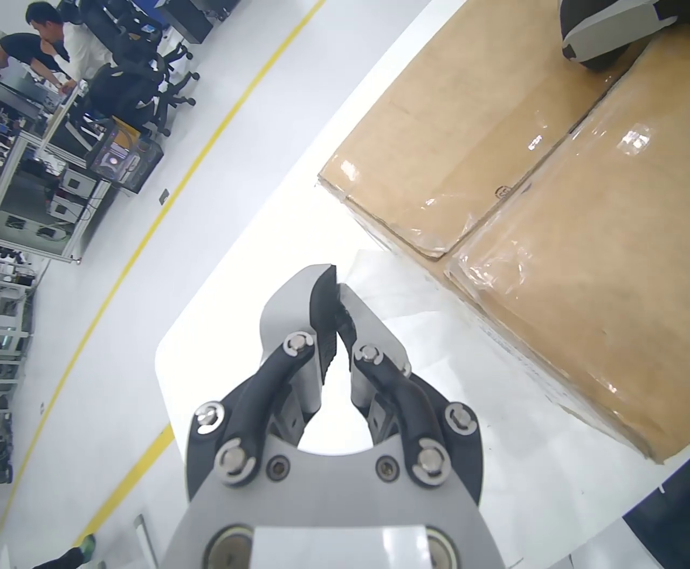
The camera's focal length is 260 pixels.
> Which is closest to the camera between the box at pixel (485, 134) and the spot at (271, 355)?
the spot at (271, 355)
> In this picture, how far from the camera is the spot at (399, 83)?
0.182 m
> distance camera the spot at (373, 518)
0.050 m
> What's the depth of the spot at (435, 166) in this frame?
0.159 m
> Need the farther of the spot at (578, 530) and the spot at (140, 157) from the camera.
the spot at (140, 157)
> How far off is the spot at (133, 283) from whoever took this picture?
1.907 m
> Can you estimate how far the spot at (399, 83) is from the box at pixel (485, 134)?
0.079 m
